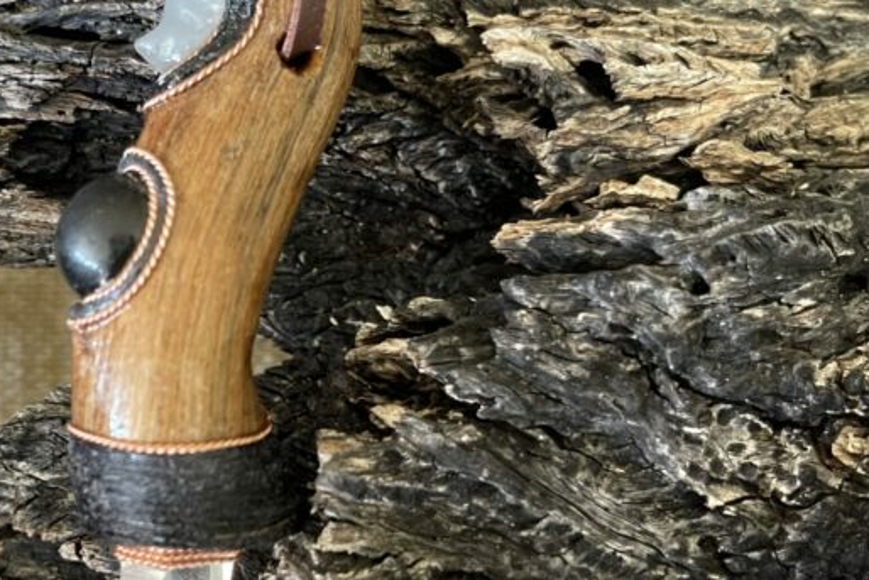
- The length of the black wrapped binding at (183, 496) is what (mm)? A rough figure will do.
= 20
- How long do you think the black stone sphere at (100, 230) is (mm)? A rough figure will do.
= 12
